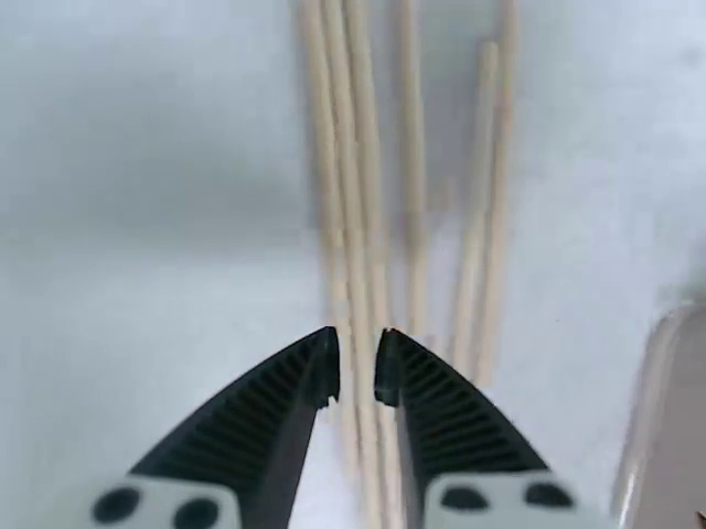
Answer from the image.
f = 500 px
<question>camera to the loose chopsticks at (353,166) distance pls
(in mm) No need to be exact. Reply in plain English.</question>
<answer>About 149 millimetres.</answer>
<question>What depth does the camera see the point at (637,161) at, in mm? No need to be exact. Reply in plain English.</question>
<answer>Its depth is about 162 millimetres.</answer>
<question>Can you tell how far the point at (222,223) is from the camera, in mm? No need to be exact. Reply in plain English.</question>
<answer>Its depth is about 147 millimetres.</answer>
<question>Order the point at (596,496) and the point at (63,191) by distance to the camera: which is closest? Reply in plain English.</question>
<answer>That would be the point at (63,191).</answer>
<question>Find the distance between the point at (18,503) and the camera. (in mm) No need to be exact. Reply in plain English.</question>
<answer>The depth is 156 millimetres.</answer>
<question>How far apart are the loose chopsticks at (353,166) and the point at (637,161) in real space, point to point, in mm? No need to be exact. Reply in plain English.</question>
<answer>I'd say 93 millimetres.</answer>
